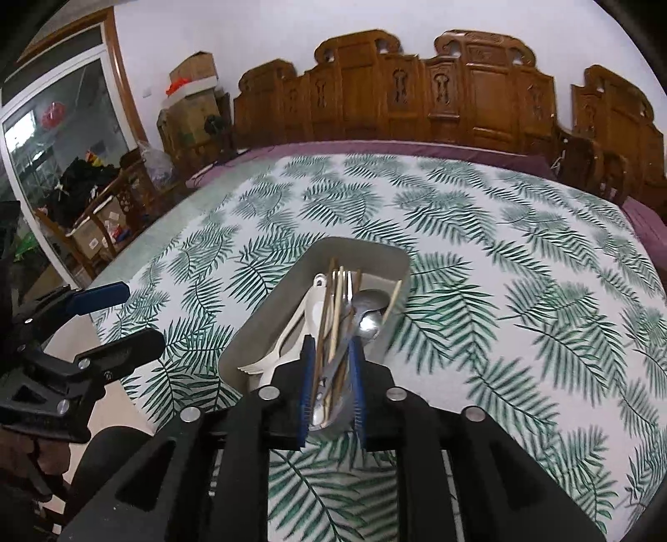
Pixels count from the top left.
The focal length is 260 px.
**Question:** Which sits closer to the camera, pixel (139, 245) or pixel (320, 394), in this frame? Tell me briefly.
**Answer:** Should be pixel (320, 394).

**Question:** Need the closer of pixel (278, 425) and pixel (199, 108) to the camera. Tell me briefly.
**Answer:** Pixel (278, 425), it seems.

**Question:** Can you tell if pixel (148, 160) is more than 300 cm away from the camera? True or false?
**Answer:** False.

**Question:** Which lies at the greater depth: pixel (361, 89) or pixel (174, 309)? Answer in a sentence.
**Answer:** I think pixel (361, 89).

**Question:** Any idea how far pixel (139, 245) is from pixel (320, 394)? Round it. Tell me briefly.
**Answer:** Around 72 cm.

